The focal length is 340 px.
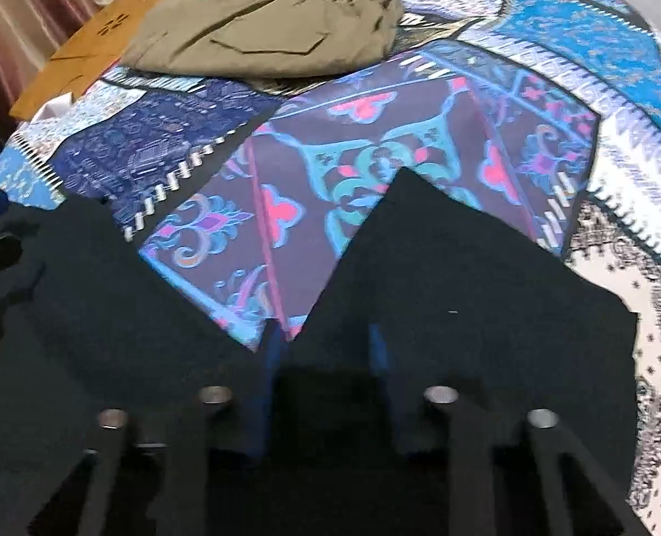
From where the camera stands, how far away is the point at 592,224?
0.168 metres

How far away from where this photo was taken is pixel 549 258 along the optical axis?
16.4cm

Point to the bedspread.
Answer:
[610, 65]

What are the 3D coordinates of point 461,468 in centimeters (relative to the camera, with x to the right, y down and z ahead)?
(2.6, 4.0, 5.5)

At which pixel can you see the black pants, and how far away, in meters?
(444,302), 0.149 meters

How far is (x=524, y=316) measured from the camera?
5.79 inches

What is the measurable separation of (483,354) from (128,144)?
0.293 meters

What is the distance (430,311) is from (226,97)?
249 millimetres

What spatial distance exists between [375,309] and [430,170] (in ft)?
0.297

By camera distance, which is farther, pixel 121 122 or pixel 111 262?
pixel 121 122

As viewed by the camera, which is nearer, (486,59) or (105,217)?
(105,217)

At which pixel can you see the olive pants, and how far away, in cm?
(273, 32), 26.7 cm

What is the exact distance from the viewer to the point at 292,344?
125 mm

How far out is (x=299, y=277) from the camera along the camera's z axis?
14.7cm

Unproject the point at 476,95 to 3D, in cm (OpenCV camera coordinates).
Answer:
(9.4, -10.9, 18.4)

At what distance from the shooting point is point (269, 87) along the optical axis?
0.274m

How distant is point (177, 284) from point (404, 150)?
14.0cm

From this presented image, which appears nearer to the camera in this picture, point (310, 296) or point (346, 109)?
point (310, 296)

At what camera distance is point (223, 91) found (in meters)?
0.269

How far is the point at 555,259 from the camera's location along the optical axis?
164 mm
